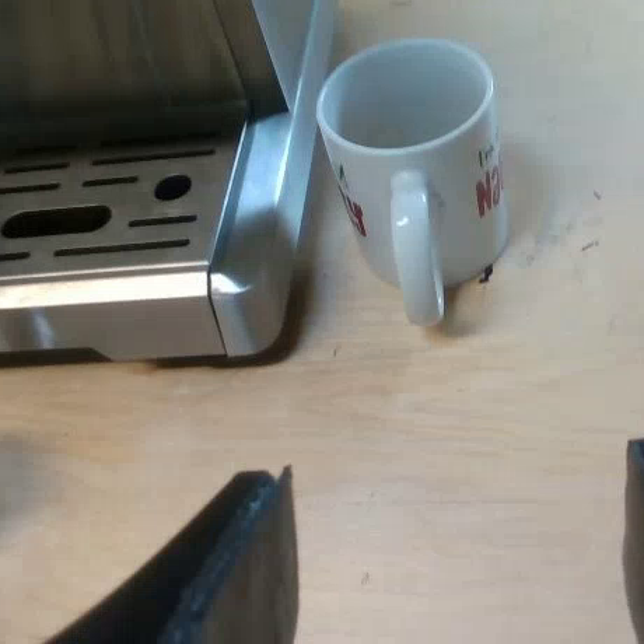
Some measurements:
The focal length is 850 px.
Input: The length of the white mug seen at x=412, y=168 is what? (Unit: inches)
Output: 4.8 inches.
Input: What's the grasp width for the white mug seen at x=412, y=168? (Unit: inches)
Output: 3.1 inches.
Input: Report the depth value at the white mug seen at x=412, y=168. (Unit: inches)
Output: 14.4 inches.
